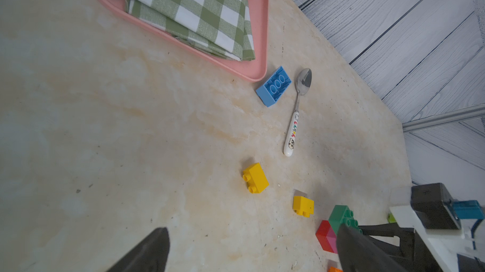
How far left or right should I steer the arm to line up with the red brick at (x=324, y=234)?
A: left 11.8 centimetres
B: right 11.8 centimetres
B: right 11.8 centimetres
how far ahead along the gripper direction is the red brick at (x=324, y=234)
A: 12.3 centimetres
B: 8.7 centimetres
A: 12.3 centimetres
How far do I need to slide sideways to line up with the yellow bricks at (x=255, y=178)?
right 0.8 centimetres
If the gripper moves 20 centimetres in the direction it points, is it still short of the yellow bricks at (x=255, y=178), or not?
A: Yes
B: No
B: No
vertical gripper-frame offset to the red brick at (x=324, y=234)?
A: up 17.7 centimetres
B: down 17.7 centimetres
B: down 17.7 centimetres
